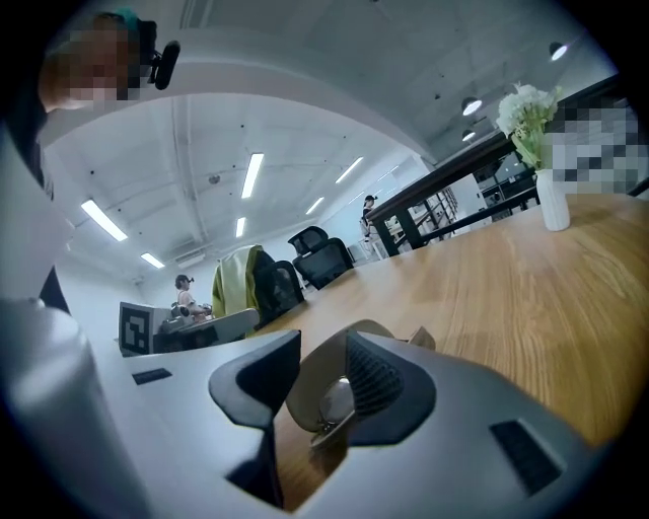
From the viewpoint of this shot, is pixel <321, 124> under 2 m away?
No.
From the viewpoint of this shot, is pixel <256, 245> under 1 m away?
Yes.
From the viewpoint of this shot, is pixel <211, 239> under 8 m away?
Yes.
From the viewpoint of this shot, is pixel <278, 199> under 9 m away?
Yes.
